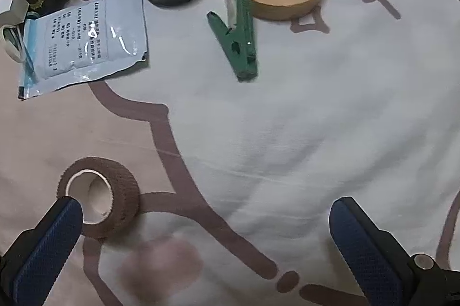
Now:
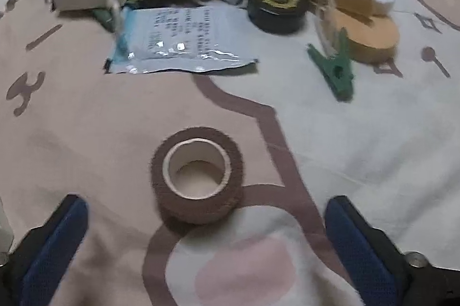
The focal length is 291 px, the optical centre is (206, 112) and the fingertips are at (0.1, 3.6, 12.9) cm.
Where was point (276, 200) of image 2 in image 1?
[171, 206]
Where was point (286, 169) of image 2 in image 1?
[177, 175]
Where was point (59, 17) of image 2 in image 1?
out of view
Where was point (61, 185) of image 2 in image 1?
[12, 211]
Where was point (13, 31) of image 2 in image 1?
out of view
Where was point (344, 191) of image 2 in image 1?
[242, 189]
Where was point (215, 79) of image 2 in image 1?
[110, 83]
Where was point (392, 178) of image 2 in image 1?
[299, 168]
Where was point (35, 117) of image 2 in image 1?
out of view
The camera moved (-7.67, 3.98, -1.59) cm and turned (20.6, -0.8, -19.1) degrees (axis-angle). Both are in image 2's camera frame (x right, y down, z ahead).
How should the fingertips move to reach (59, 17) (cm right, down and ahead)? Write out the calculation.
Match in image 1: out of view, so can't triangulate
Depth ≈ 19.1 cm
Right of the camera ≈ -11.1 cm
Down from the camera ≈ -7.2 cm
Offset = (right, down, depth) − fingertips = (-11.1, -7.2, 19.1) − (0.1, 3.6, 12.9) = (-11.2, -10.8, 6.2) cm
Is that point where the fingertips would close? no
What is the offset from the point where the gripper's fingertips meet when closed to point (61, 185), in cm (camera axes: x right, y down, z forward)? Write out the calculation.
Match in image 1: (12, 211)
Lens distortion: too large to triangulate
Depth ≈ 12.0 cm
Right of the camera ≈ -6.8 cm
Down from the camera ≈ 3.4 cm
Offset = (right, down, depth) − fingertips = (-6.8, 3.4, 12.0) − (0.1, 3.6, 12.9) = (-6.9, -0.2, -0.9) cm
Is that point where the fingertips would close? no
